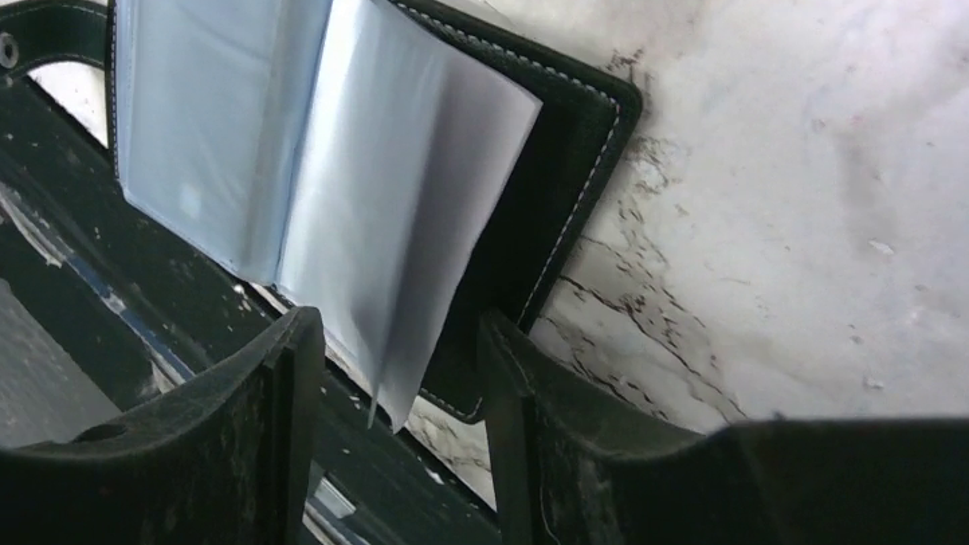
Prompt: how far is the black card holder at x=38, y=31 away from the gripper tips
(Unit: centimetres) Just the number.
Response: 14.2

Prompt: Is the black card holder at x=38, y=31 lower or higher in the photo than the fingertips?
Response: higher

